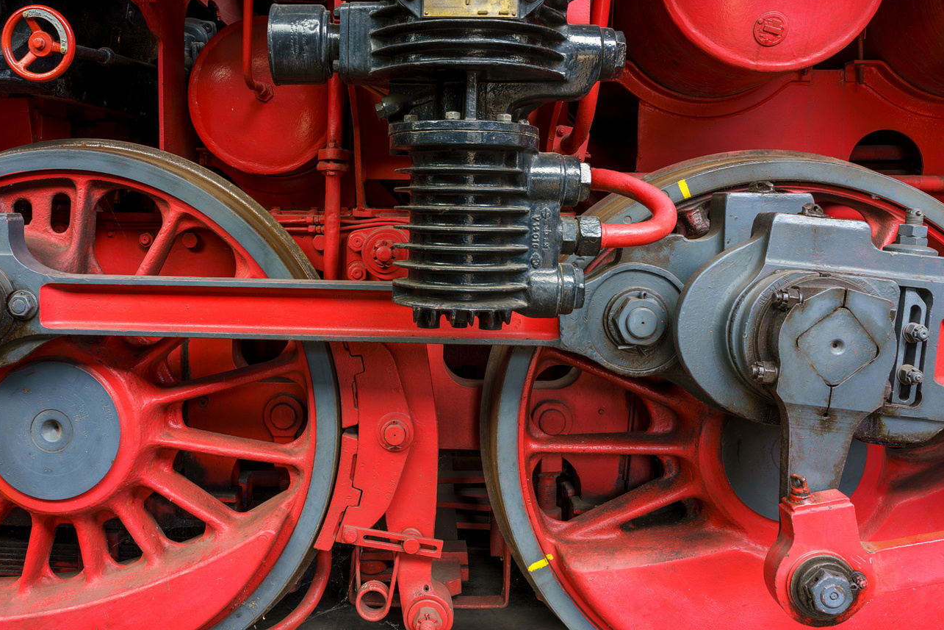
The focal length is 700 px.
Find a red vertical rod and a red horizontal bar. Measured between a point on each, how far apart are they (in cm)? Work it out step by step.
Red vertical rod: pixel (332, 178), depth ≈ 191.6 cm
Red horizontal bar: pixel (261, 312), depth ≈ 172.4 cm
Difference in the image plane ≈ 38.2 cm
Depth difference = 191.6 − 172.4 = 19.2 cm
Total distance = √(difference in the image plane² + depth difference²) = √(38.2² + 19.2²) = 42.8 cm
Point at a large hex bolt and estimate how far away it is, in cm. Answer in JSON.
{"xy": [823, 587], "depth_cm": 147.5}
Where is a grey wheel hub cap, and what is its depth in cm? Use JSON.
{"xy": [51, 430], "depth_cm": 182.1}
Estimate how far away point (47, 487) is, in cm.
181.5
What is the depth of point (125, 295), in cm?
173.1
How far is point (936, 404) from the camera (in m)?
1.607
